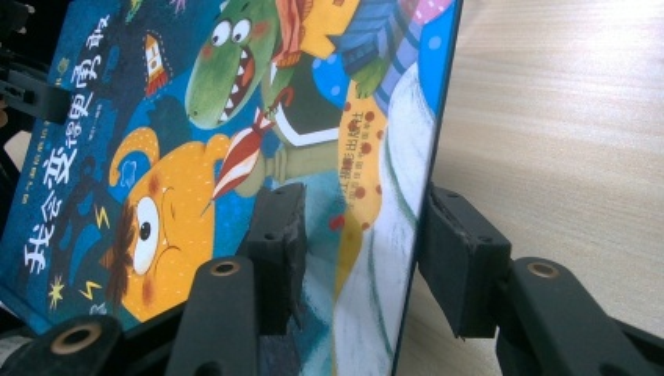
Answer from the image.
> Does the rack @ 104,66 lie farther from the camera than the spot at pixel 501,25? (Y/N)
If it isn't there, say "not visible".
not visible
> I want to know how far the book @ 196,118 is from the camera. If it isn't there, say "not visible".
0.147 m or so.
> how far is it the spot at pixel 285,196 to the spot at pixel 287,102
I get 0.035 m.
